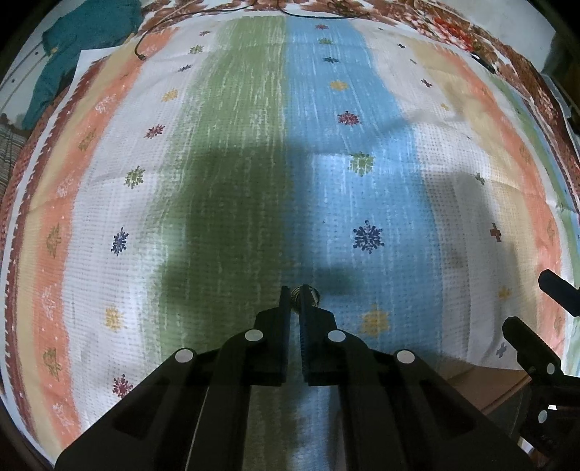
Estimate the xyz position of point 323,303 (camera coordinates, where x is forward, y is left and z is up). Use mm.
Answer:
(135, -18, -40)

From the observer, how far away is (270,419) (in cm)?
10.8

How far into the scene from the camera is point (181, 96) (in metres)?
0.18

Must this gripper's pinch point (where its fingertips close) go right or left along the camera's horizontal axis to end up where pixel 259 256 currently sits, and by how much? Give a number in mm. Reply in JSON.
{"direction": "left", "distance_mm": 22}

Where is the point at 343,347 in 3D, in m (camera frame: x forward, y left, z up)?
(0.065, -0.016, -0.035)

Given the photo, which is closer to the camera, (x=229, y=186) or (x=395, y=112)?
(x=229, y=186)

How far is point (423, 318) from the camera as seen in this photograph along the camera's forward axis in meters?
0.13

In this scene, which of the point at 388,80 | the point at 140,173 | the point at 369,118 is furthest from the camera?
the point at 388,80

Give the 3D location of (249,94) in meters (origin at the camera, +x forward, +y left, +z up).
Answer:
(0.186, 0.045, 0.145)

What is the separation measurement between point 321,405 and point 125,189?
226 millimetres

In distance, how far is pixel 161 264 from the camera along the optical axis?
0.13 m

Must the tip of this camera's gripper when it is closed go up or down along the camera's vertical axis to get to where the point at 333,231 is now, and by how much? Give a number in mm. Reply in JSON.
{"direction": "up", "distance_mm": 40}

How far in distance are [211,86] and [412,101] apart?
226 millimetres

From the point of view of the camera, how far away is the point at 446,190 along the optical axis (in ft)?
0.52

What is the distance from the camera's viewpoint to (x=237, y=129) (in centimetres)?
17.1

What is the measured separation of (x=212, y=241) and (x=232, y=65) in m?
0.22

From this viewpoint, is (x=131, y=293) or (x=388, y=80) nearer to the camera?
(x=131, y=293)

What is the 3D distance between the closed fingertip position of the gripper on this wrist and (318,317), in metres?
0.05

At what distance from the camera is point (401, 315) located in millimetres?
135

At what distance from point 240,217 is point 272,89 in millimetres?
144

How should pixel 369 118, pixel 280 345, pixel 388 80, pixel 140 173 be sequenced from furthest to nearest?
pixel 388 80 → pixel 369 118 → pixel 140 173 → pixel 280 345

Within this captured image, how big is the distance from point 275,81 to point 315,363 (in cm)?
24.4

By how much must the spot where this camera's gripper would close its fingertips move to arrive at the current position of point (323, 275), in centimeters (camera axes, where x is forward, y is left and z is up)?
(1.0, -1.9, 1.1)

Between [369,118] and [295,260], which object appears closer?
[295,260]

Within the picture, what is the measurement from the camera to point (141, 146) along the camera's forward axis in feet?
0.54

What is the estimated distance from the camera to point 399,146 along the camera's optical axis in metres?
0.17

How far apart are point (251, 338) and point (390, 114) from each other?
0.22 metres
